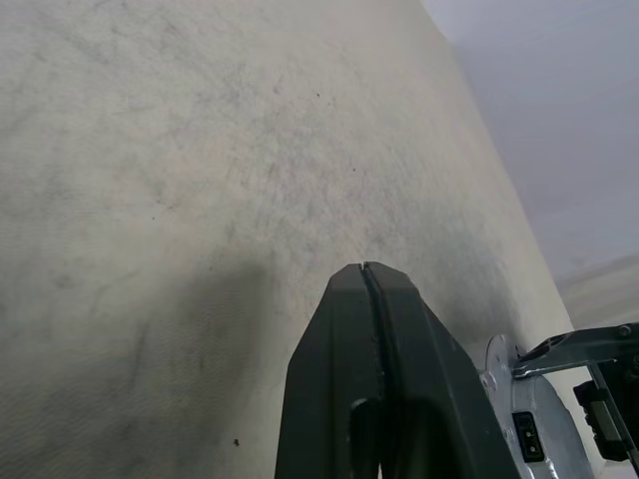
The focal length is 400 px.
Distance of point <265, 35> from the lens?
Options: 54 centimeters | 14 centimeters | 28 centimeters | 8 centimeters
14 centimeters
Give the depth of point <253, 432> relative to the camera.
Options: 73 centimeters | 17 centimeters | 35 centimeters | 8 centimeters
8 centimeters
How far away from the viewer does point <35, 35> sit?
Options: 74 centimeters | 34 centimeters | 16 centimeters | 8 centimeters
8 centimeters
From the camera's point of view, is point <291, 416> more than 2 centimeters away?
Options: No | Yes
Yes
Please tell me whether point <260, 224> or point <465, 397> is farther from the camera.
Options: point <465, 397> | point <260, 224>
point <260, 224>
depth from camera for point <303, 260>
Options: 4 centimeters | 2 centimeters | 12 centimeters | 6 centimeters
12 centimeters
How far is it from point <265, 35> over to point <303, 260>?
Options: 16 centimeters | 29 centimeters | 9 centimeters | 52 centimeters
9 centimeters
